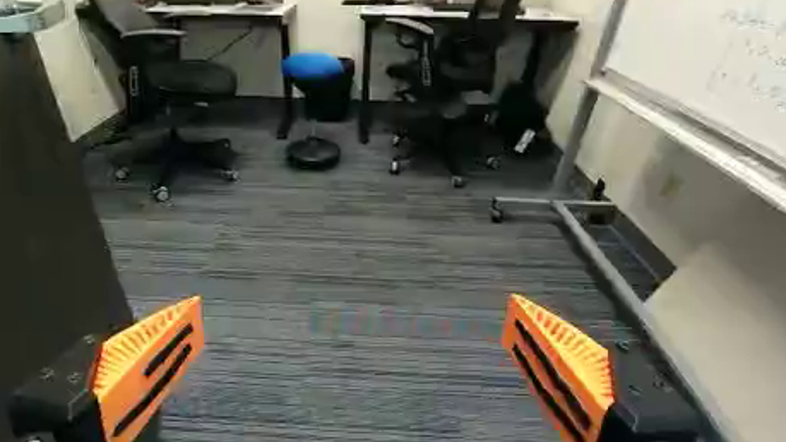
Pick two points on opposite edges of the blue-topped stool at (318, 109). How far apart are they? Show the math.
Actual size ≈ 60.3 cm
Opposite edges: (318, 53), (318, 168)
Apparent size = 168 - 53 = 115 px
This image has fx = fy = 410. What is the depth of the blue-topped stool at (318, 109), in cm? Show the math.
Distance from the camera = focal length × actual size / apparent size = 410 × 60.3 / 115 = 215.0 cm
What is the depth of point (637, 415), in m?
0.113
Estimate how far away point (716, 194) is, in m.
1.356
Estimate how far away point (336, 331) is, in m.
1.385
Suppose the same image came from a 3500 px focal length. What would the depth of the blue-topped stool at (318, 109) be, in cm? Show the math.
Distance from the camera = focal length × actual size / apparent size = 3500 × 60.3 / 115 = 1835.2 cm
